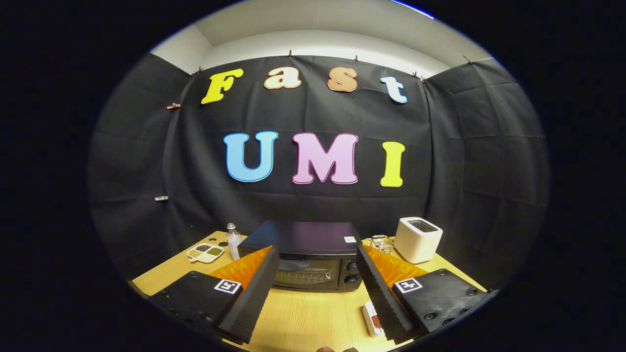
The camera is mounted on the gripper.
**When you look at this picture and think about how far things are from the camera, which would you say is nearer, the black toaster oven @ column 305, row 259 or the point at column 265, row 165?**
the black toaster oven @ column 305, row 259

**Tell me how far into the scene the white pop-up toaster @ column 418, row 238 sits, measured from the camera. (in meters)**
around 0.459 m

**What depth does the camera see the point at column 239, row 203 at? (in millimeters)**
around 847 mm

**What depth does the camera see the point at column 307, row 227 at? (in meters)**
around 0.508 m

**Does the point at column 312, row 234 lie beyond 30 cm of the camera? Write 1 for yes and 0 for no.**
1

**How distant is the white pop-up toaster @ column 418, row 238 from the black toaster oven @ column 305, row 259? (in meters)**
around 0.406 m

